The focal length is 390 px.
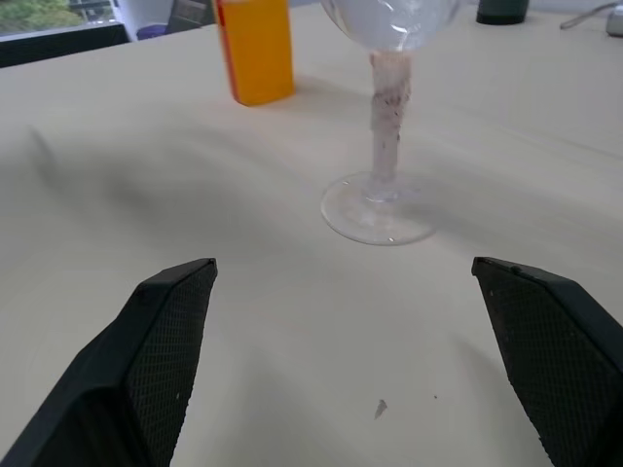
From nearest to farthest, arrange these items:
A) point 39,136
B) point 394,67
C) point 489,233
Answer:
point 394,67 < point 489,233 < point 39,136

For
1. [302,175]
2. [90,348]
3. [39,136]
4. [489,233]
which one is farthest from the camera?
[39,136]

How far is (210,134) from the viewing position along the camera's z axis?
333mm

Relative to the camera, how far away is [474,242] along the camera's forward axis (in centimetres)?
19.9

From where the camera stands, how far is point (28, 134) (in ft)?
1.17

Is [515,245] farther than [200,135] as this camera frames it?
No

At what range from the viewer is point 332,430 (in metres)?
0.13

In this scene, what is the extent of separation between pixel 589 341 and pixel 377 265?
0.432ft

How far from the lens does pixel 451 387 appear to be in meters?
0.13

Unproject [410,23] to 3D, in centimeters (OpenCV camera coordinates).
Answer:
(3.9, -7.8, 14.2)

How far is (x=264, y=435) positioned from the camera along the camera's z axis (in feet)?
0.40

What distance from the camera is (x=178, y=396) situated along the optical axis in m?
0.07

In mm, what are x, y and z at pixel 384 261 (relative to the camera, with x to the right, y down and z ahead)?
(39, 14, 195)

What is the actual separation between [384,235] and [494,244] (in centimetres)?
5.6

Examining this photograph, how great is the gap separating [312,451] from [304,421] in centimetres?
1.0

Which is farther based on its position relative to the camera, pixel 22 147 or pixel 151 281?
pixel 22 147

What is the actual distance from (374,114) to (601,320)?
13.5cm

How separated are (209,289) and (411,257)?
0.404ft

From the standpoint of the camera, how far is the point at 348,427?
12.9 cm

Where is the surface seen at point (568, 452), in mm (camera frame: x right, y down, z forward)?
(45, 38, 66)

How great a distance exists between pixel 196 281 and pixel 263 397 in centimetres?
6.6

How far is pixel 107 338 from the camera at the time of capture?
0.06 meters
